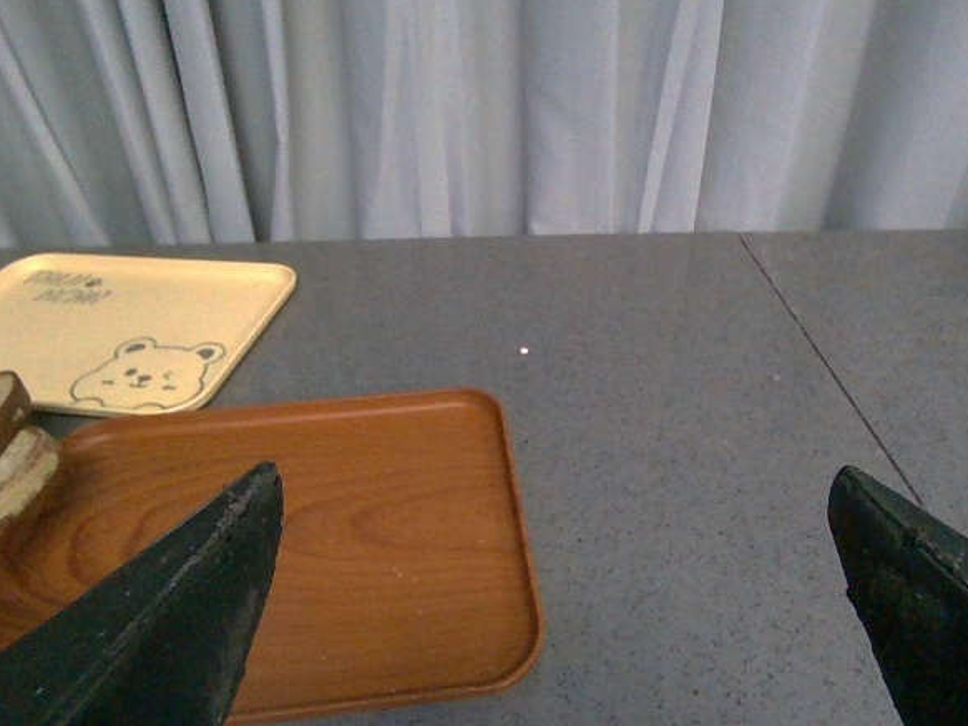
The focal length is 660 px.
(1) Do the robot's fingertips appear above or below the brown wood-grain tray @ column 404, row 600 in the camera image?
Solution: Above.
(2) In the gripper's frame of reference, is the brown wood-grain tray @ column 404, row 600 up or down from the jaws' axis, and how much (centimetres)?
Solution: Down: 22.7 cm.
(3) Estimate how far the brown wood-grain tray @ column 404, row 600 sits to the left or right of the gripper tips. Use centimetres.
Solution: Left: 6.0 cm.
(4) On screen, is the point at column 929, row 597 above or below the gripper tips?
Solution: Below.
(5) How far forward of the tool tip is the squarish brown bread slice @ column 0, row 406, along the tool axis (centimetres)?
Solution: 22.3 cm.
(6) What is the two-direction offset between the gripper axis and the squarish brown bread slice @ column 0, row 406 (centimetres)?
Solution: Left: 29.1 cm, down: 15.0 cm.
